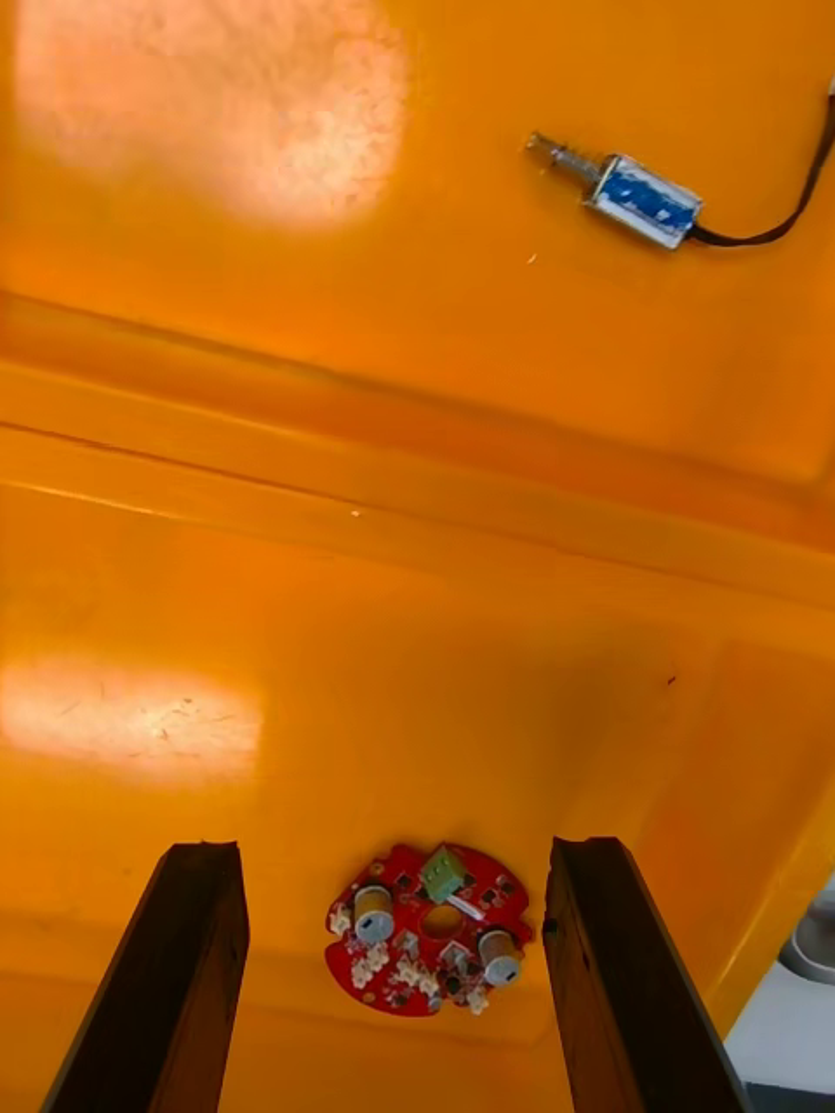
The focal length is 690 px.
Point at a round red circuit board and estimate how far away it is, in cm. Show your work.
Location: (451, 929)
Opposite edges: (339, 933), (530, 926)
Apparent size = sqrt((530 - 339)^2 + (933 - 926)^2) = 191 px
Real size ≈ 8.7 cm
Depth = focal length * real size / apparent size = 690 * 8.7 / 191 = 31.4 cm
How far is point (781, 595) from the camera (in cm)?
17.9
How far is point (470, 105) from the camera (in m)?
0.194
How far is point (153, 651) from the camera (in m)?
0.255
